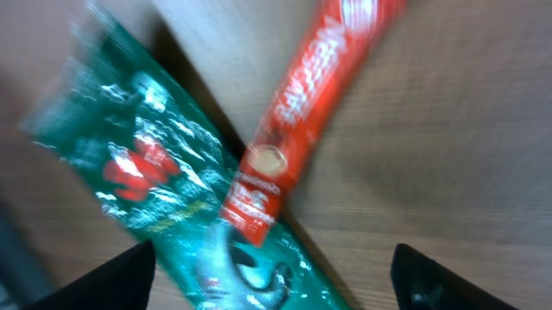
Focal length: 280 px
<question>What distance separates the surface at (218, 279) from the surface at (57, 31) (metres)? Tell me briefly.</question>
<answer>0.209 metres or so.</answer>
<question>Are the camera and the surface at (34, 293) more than 0.8 metres apart? Write 1 for yes and 0 for no.</question>
<answer>0</answer>
<question>How far does the surface at (34, 293) sit from the surface at (523, 205) (metres)? Tell me briefly.</question>
<answer>Approximately 0.507 metres.</answer>
<question>Depth check: which is nearer the camera, the surface at (218, 279) or the surface at (523, 205)? Tell me briefly.</question>
<answer>The closer one is the surface at (523, 205).</answer>
<question>What is the true 3D distance from the surface at (436, 73) to the surface at (538, 139) (metres)? Tell me briefly.</question>
<answer>I get 0.052 metres.</answer>
